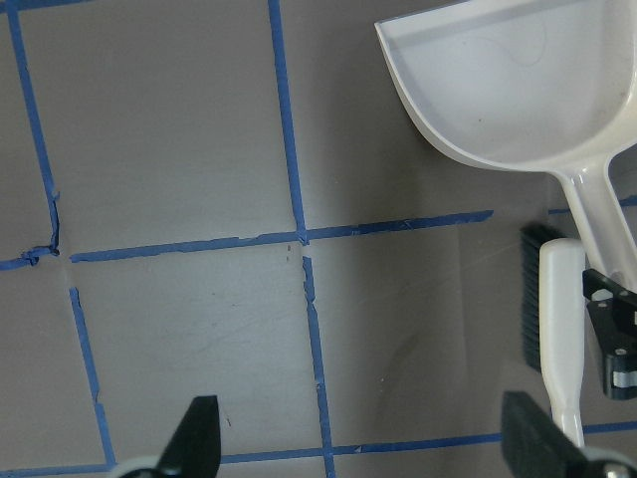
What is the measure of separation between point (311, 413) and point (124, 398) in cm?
20.0

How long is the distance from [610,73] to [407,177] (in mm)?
201

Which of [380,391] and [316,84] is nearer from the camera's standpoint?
[316,84]

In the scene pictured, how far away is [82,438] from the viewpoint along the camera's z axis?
1.677 ft

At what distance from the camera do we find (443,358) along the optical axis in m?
0.48

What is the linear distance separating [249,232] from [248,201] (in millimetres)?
30

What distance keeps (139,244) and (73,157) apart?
10.2 centimetres

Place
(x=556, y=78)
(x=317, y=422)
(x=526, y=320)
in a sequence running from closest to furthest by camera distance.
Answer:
(x=556, y=78) < (x=526, y=320) < (x=317, y=422)

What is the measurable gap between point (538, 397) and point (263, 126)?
1.287ft

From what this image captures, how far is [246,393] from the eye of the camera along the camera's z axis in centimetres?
49.4

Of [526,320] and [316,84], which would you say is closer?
[316,84]

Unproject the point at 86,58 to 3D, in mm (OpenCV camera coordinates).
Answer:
(-218, -165, 422)

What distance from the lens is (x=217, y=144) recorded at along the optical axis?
439 mm

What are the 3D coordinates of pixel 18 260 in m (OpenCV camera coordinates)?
(-0.311, 0.021, 0.470)

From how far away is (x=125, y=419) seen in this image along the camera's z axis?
50.5 cm

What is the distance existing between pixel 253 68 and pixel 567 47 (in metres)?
0.28

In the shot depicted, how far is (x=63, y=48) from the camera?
0.42 metres

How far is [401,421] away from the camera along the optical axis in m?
0.49

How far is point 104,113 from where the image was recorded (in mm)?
434

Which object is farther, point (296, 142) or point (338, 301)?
point (338, 301)

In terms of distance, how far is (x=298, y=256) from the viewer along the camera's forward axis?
1.516ft

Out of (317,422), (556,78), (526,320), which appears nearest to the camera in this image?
(556,78)

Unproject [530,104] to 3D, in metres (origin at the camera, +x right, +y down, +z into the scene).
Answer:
(0.185, -0.123, 0.424)
